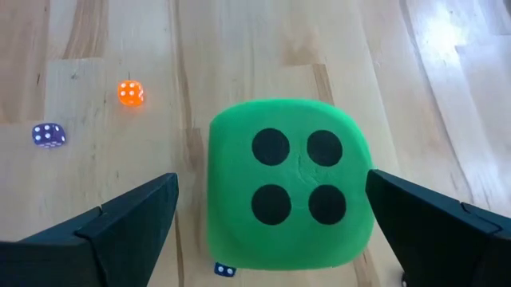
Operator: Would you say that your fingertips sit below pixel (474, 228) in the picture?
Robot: no
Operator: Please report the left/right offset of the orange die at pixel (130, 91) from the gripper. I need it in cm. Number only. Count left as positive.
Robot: +9.9
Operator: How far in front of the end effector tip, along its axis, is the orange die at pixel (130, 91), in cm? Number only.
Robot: 8.8
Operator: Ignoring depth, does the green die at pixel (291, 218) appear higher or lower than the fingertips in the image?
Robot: lower
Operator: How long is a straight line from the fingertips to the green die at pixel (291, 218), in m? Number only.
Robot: 0.016
